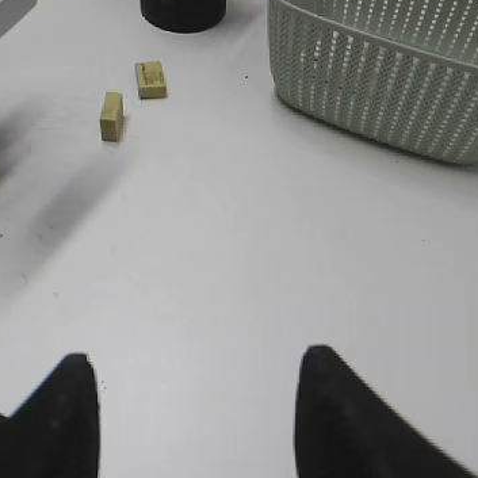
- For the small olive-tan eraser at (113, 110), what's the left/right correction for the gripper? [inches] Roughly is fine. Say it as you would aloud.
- left by two inches
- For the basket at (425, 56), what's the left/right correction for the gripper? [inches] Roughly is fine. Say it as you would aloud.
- right by six inches
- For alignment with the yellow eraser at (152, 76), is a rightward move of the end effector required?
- no
